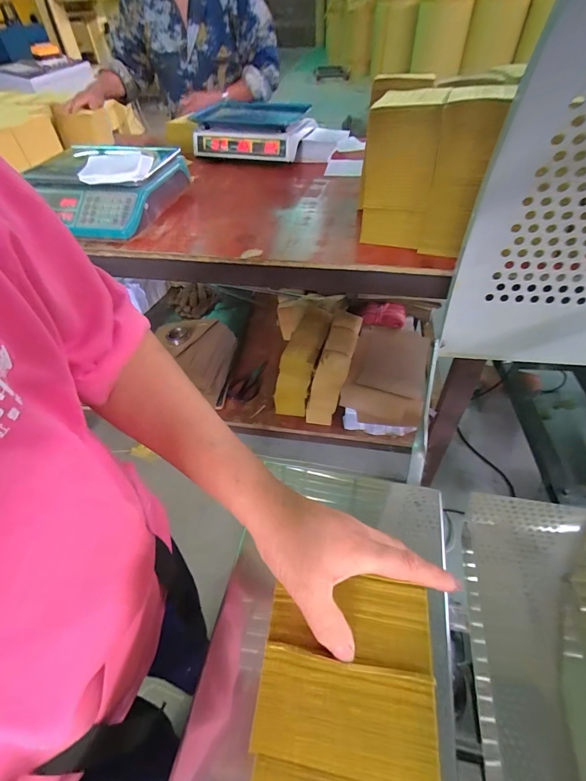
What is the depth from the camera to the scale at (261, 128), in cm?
111.5
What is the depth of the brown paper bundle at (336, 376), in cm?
108.5
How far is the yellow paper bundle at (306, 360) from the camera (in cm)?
113.1
